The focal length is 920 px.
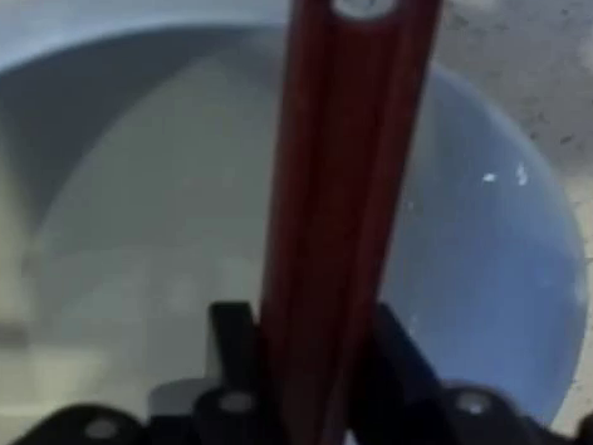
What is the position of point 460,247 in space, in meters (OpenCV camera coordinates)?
(0.039, 0.006, 0.236)

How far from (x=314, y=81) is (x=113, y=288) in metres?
0.14

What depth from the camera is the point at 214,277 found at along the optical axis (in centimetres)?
25.9

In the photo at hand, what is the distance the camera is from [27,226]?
233mm

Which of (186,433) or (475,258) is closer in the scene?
(186,433)

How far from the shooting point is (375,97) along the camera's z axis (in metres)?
0.14

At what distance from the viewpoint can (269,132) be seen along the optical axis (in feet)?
0.79

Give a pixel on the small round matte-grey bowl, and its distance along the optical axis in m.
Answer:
[123, 219], 0.241 m

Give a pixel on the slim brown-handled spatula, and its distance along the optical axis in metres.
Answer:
(346, 167), 0.141 metres

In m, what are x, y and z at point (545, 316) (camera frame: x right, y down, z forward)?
(0.054, 0.021, 0.216)

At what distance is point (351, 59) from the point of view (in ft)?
0.43

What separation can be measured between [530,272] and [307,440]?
7.2cm

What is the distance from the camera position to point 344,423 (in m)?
0.17

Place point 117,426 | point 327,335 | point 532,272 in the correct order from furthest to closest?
point 532,272
point 327,335
point 117,426

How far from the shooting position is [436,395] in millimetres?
137

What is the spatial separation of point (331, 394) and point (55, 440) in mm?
63

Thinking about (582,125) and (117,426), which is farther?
(582,125)

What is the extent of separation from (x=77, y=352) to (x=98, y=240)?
0.128 ft

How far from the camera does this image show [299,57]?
0.13m
